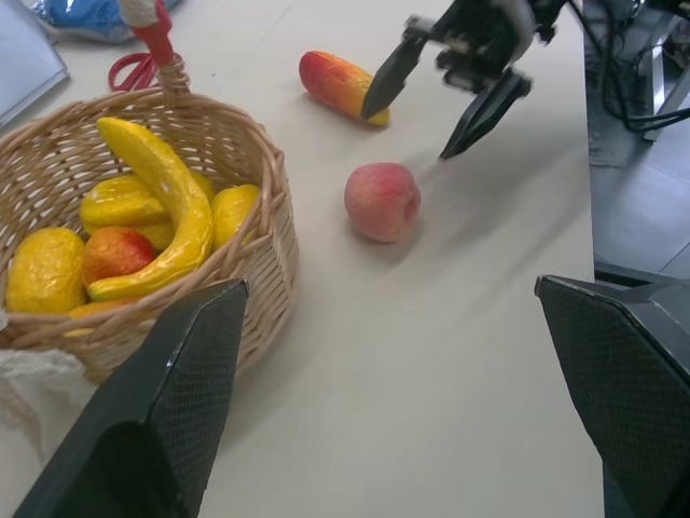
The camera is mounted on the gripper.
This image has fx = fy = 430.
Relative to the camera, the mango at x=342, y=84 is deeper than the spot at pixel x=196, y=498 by 33.2 cm.
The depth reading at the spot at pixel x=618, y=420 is 7.1 cm.
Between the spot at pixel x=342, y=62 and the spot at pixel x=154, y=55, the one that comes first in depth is the spot at pixel x=154, y=55.
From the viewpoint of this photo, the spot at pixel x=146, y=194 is 28.6 cm away.
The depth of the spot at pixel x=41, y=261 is 25.7 cm.
